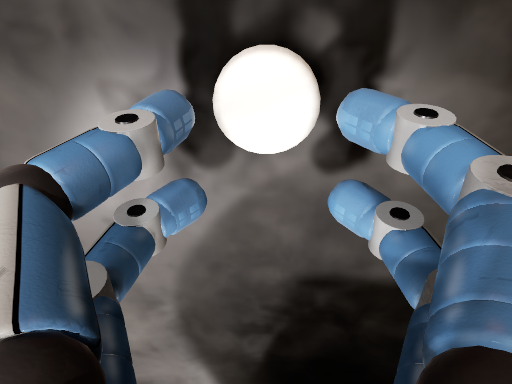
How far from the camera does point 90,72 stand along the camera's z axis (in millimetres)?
139

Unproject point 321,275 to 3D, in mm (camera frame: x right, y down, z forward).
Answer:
(37, 47, 201)

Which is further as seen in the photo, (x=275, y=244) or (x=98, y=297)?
(x=275, y=244)

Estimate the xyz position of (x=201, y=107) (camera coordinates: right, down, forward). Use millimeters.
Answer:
(-22, -35, 146)

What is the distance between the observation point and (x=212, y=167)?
0.532 ft

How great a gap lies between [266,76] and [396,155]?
5.0 centimetres

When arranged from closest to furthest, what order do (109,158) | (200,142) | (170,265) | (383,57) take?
(109,158) < (383,57) < (200,142) < (170,265)

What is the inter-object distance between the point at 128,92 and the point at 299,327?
0.570ft

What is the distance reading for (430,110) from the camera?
0.337 feet

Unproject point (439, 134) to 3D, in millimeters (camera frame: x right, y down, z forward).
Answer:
(47, -15, 91)

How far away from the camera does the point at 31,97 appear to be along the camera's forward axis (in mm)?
146

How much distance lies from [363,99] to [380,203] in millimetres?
39

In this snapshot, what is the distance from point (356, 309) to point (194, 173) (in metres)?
0.131

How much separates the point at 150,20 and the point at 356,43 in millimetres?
74

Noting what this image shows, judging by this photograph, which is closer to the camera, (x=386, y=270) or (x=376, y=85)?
(x=376, y=85)

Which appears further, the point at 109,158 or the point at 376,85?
the point at 376,85

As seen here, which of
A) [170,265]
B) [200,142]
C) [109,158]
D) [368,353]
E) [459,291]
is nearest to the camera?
[459,291]

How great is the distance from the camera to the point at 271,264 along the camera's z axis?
0.197m

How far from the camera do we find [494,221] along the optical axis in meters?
0.062

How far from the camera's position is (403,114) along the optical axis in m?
0.102

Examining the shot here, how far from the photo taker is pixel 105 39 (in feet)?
0.432

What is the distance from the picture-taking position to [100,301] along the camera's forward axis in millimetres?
96

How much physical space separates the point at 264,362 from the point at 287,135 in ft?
0.621
